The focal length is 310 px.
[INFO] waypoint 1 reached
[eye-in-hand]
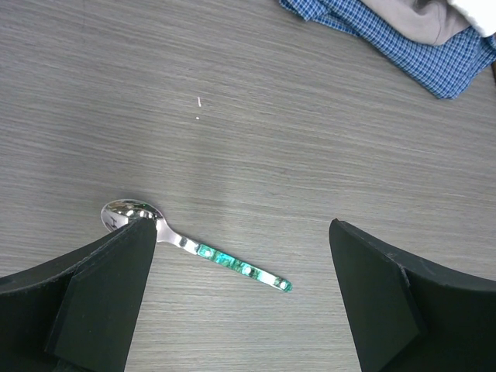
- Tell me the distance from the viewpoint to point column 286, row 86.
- 0.352 meters
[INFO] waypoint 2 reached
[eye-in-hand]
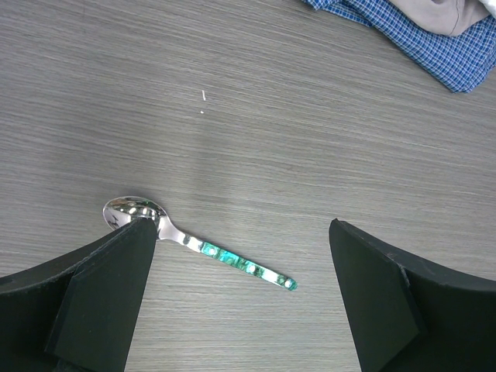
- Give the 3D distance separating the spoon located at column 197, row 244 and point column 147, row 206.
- 0.063 meters
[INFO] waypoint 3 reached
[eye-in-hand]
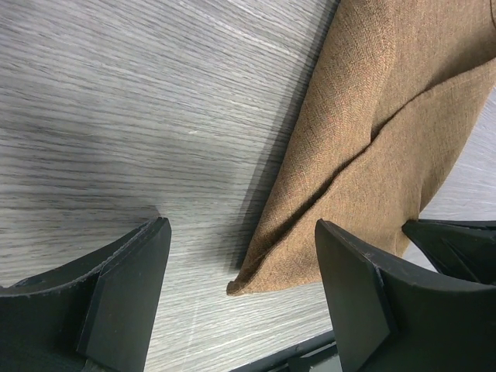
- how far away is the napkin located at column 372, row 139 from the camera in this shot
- 0.229 meters
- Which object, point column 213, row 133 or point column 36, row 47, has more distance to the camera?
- Point column 213, row 133
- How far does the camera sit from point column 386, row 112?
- 0.232 meters
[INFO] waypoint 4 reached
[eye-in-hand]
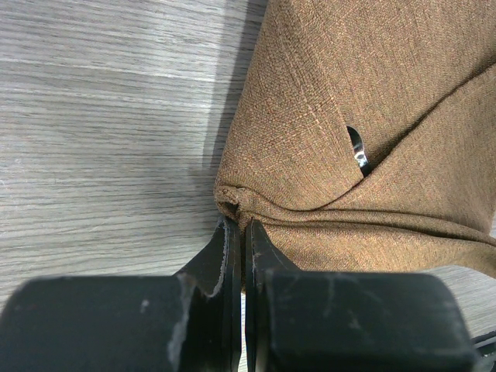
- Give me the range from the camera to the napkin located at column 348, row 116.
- 0.157 meters
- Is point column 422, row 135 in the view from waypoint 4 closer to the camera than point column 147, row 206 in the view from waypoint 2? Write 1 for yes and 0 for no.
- 1
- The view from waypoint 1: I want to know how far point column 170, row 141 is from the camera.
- 0.315 meters
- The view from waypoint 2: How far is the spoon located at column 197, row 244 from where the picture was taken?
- 0.306 meters
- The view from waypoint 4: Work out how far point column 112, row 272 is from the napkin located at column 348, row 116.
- 0.139 meters
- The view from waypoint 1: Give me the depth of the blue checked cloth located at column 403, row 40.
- 0.368 meters
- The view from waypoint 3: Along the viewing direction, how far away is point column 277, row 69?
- 0.166 meters
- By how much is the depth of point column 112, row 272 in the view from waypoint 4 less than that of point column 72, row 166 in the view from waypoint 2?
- 0.143 meters
